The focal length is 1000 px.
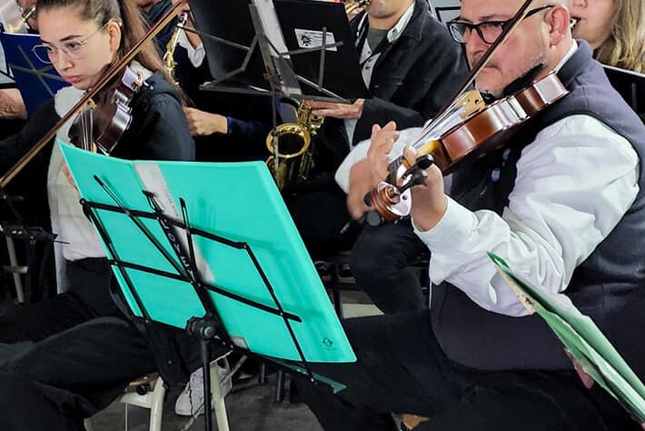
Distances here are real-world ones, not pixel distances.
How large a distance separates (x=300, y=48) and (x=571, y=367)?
132cm

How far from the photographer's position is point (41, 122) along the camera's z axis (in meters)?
2.53

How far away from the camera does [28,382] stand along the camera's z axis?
2.02 metres

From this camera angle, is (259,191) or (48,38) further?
(48,38)

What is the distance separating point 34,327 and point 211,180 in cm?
91

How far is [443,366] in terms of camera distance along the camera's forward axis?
190 cm

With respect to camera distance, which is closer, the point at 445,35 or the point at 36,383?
the point at 36,383

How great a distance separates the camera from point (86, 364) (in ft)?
6.73

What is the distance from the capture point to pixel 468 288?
1.64m

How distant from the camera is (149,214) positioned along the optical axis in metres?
1.66

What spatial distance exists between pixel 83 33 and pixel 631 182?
1288 mm

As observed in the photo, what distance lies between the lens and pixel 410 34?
3.06 m

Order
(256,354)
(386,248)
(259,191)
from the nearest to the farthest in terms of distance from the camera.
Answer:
(259,191) < (256,354) < (386,248)

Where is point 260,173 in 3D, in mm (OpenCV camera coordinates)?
(-92, -62, 1471)

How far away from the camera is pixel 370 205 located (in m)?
1.68

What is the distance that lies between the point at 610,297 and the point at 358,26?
184 cm

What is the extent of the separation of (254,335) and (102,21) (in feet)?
3.13

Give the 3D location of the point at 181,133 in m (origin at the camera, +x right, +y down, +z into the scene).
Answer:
(-0.32, -0.18, 2.23)

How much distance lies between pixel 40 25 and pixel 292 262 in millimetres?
1110

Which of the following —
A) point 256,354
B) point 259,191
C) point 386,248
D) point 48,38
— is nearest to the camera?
point 259,191

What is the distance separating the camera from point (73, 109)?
2.22 meters

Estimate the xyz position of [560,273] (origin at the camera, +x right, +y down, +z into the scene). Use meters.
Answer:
(0.37, 0.09, 1.57)
